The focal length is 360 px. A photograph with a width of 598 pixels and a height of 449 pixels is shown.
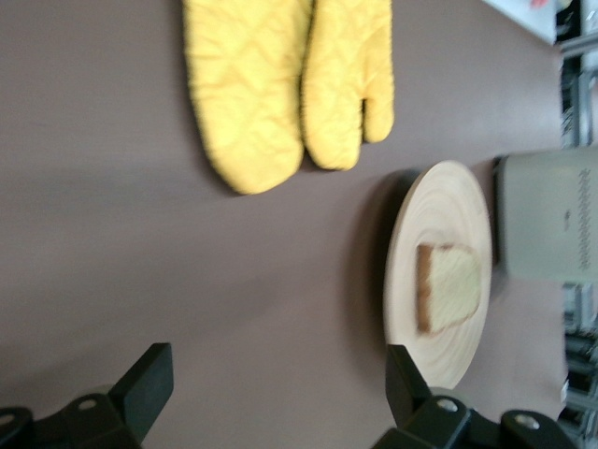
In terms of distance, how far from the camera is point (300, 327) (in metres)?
0.332

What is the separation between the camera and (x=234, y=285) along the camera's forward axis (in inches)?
11.04

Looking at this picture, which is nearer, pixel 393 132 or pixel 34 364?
pixel 34 364

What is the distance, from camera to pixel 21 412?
0.361 ft

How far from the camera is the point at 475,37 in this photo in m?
0.636

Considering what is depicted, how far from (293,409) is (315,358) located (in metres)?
0.048

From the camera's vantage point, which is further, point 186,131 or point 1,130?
point 186,131

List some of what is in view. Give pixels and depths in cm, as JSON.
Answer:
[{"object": "plate", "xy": [448, 192], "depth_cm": 48.8}]

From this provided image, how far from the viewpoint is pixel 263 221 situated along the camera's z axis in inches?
11.82

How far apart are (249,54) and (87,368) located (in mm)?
237

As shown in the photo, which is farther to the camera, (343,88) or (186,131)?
(343,88)

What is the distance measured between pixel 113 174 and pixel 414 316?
36.5cm

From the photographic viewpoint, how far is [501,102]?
748mm

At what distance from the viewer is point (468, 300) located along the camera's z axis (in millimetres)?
512

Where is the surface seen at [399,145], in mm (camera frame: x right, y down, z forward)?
(122, -104, 454)

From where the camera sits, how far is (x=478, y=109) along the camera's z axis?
65.5 centimetres

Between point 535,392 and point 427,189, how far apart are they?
0.893 m

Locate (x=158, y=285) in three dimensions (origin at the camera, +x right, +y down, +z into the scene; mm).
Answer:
(-95, 38, 238)
